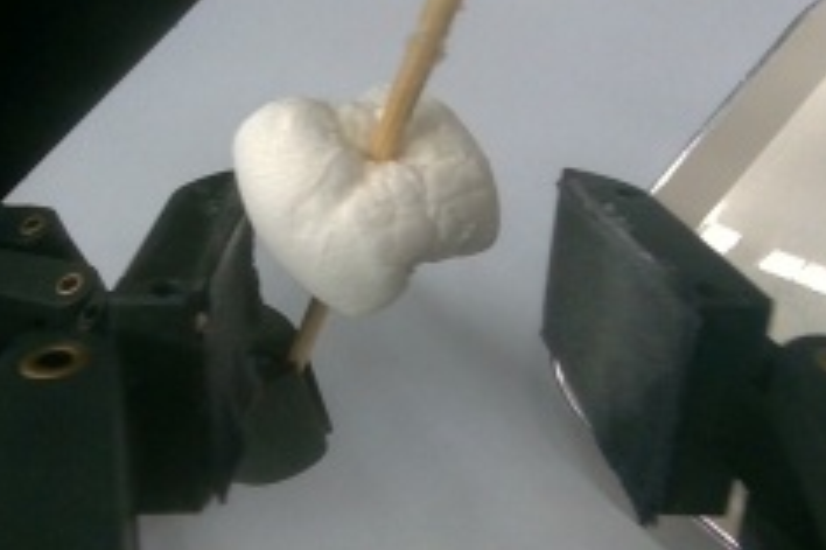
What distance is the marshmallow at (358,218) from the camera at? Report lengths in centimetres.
7.8cm
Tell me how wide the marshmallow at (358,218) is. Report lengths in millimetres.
25mm
